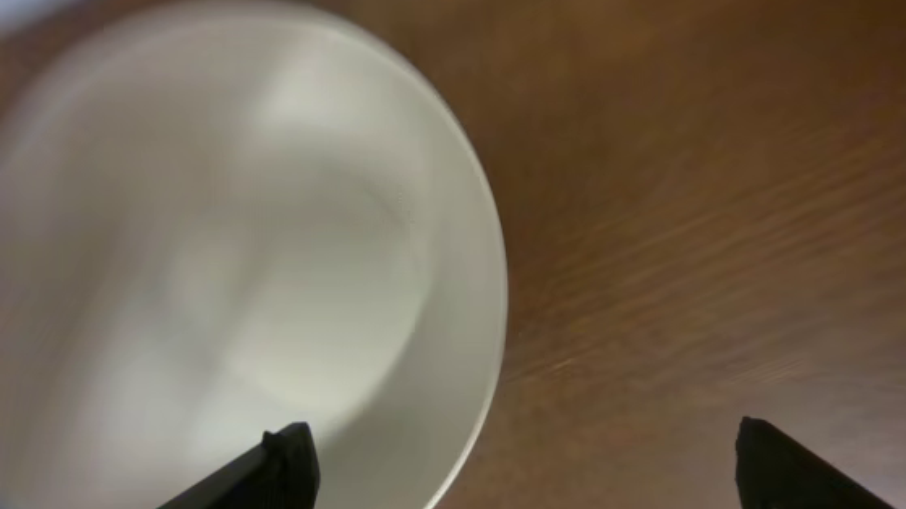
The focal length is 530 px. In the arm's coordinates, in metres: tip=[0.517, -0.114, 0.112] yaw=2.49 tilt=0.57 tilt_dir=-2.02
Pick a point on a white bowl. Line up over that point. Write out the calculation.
White bowl: pixel (253, 278)
Spot straight below the gripper: (550, 384)
Offset right in the image ≈ -0.129 m
Offset up in the image ≈ 0.042 m
Image right, in the arm's axes = (cos(yaw), sin(yaw)) = (cos(2.49), sin(2.49)) = (-0.795, 0.606)
Image up, in the arm's axes = (-sin(yaw), cos(yaw)) = (-0.606, -0.795)
Move = offset right × image right + offset up × image up = -0.129 × (-0.795, 0.606) + 0.042 × (-0.606, -0.795) = (0.077, -0.112) m
Goal = tip + move = (0.517, -0.114) + (0.077, -0.112) = (0.594, -0.226) m
Distance to move = √(0.077² + (-0.112)²) = 0.136 m
Lined up before the move (within 0.02 m)? 0.136 ≥ 0.02, so no
